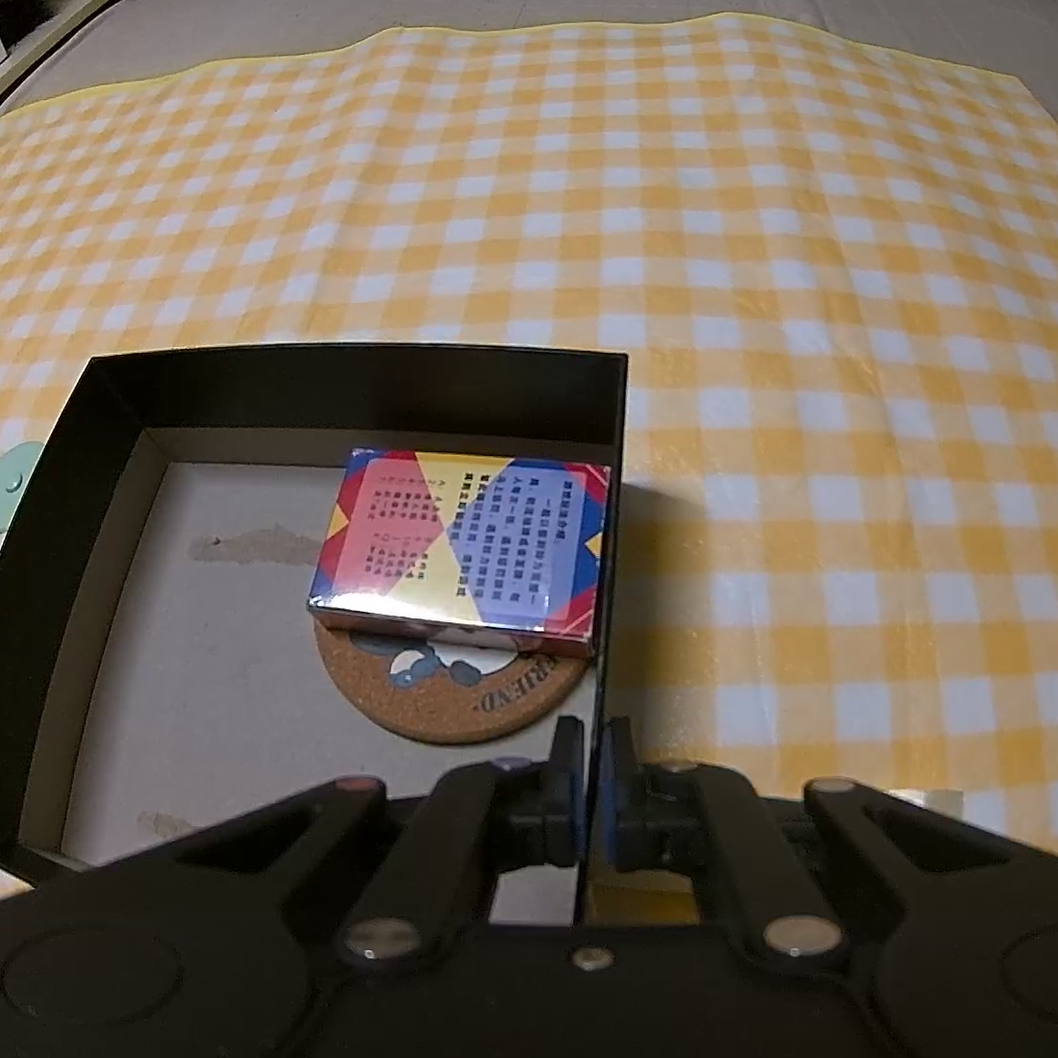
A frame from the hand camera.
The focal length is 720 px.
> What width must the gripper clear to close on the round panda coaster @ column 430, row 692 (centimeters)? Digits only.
3.2
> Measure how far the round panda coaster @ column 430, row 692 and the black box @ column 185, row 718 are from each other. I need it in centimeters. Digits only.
9.5
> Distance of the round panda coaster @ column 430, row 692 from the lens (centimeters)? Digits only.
22.0
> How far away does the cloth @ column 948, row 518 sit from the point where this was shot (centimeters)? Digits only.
25.2
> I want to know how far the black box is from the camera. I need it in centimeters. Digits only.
22.1
